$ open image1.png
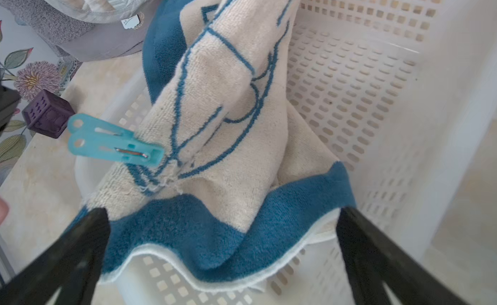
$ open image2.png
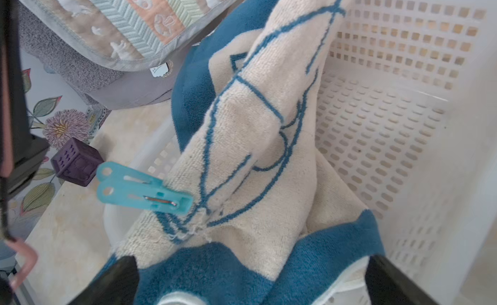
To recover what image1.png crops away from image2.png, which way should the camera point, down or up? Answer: up
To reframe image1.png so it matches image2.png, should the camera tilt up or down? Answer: up
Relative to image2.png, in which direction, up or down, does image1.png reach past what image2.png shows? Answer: down
